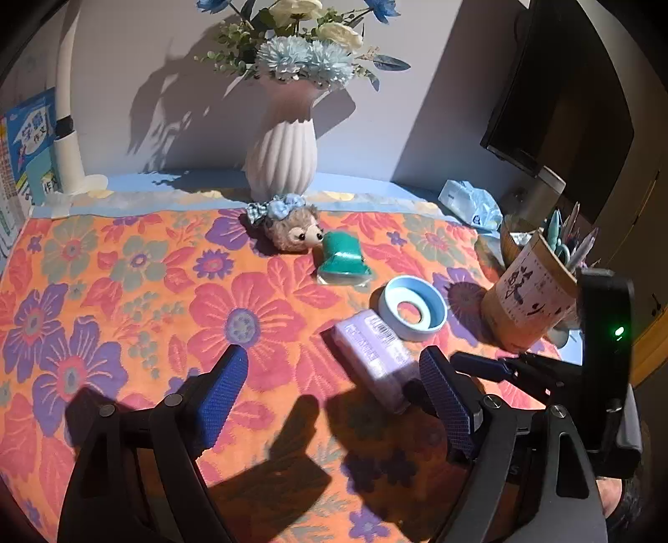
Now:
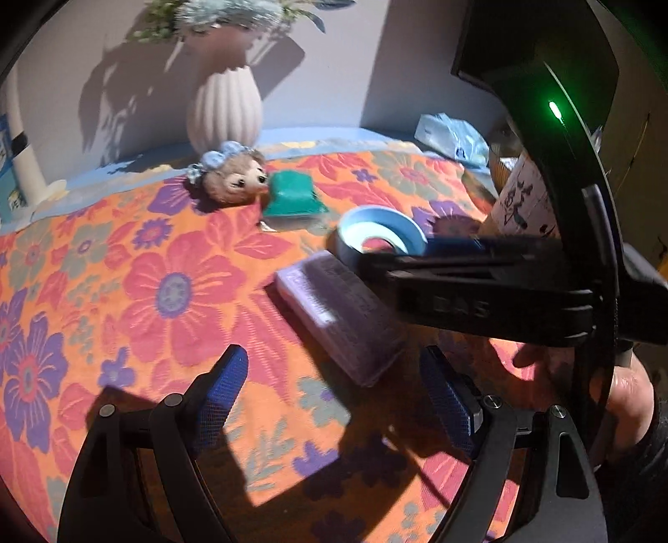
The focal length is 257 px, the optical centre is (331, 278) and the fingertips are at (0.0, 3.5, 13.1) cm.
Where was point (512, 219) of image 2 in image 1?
[512, 295]
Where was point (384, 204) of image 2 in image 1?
[414, 271]
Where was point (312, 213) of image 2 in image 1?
[359, 274]
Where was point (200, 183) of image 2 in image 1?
[259, 226]
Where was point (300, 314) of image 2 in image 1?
[351, 359]
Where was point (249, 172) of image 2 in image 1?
[308, 227]
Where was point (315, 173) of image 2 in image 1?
[358, 233]
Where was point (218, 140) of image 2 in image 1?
[277, 186]
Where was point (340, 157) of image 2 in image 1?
[376, 217]
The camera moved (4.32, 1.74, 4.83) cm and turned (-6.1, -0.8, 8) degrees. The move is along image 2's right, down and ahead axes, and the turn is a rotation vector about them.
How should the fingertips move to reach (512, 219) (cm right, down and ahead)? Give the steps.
Same point in image 1: (512, 295)
Lens distortion: too large to triangulate
Estimated depth ≈ 17.6 cm
Right of the camera ≈ 15.5 cm
Down from the camera ≈ -5.1 cm
Offset = (right, down, depth) - fingertips = (15.5, -5.1, 17.6) - (0.0, 3.5, 13.1) = (15.5, -8.6, 4.5) cm
Between the fingers? no
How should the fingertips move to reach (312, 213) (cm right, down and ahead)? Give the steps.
Same point in image 1: (359, 274)
Lens distortion: small
With the camera's turn undone = (359, 274) rotated by (6.1, 0.8, -8) degrees = (360, 242)
Parallax in x = 360 - 312 = 48 px
Pixels from centre = 360 - 331 = 29 px
Depth = (focal length * move right - pixels from centre * move ahead) / parallax = (257 * 4.32 - 29 * 4.83) / 48 = (1110.24 - 140.07) / 48 = 970.17 / 48 = 20.2 cm
Right of the camera = (x - centre x) * depth / focal length = (312 - 331) * 20.2 / 257 = -1.5 cm
Down from the camera = (y - centre y) * depth / focal length = (213 - 278) * 20.2 / 257 = -5.1 cm
Offset = (right, down, depth) - fingertips = (-1.5, -5.1, 20.2) - (0.0, 3.5, 13.1) = (-1.5, -8.6, 7.1) cm
Between the fingers? no
